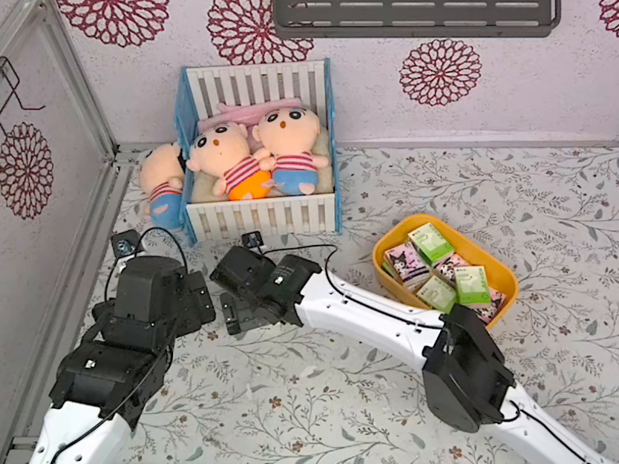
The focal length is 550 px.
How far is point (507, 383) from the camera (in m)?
0.649
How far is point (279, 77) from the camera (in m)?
1.116
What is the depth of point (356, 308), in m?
0.650
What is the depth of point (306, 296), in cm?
67.9
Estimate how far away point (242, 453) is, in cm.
83.2
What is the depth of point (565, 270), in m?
1.037
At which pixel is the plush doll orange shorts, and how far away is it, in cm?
(243, 171), 104.7 cm
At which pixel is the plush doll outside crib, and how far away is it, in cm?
(160, 174), 108.3 cm
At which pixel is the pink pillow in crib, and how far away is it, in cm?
(247, 116), 115.3 cm
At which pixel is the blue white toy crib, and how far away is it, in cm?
(204, 85), 111.3 cm
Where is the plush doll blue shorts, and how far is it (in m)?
(287, 138), 1.050 m
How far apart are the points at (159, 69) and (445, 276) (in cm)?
70.5
